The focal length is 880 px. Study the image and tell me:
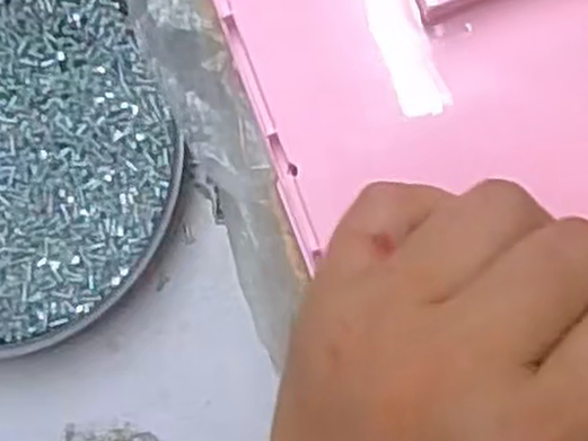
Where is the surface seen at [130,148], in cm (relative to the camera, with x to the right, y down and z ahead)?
(-5.4, -2.4, 29.5)

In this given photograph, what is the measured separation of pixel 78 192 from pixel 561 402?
18.9 centimetres

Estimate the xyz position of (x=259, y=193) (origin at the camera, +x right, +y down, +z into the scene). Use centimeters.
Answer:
(-1.0, -0.8, 26.6)

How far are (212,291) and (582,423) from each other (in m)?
0.17

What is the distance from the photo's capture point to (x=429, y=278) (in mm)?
187

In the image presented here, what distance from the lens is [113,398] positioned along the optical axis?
310mm

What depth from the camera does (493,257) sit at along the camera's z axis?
0.19 meters

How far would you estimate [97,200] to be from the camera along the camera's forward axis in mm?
300

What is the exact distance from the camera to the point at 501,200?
196mm

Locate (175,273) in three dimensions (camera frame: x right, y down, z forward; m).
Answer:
(-0.041, 0.018, 0.306)

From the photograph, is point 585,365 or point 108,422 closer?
point 585,365

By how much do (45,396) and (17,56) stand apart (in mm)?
118

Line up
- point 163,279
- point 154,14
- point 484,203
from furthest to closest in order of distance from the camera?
1. point 163,279
2. point 154,14
3. point 484,203

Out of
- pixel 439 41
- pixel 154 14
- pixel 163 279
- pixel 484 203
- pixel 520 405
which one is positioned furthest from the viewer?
pixel 163 279

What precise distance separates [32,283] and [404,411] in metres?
0.17

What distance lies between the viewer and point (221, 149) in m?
0.27

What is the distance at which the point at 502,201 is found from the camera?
19.5 centimetres

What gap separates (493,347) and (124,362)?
0.560 ft

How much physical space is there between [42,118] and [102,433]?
11.0cm

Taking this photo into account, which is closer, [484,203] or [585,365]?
[585,365]

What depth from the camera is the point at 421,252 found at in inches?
7.62

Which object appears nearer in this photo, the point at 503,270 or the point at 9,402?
the point at 503,270

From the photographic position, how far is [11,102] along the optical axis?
30.7 cm
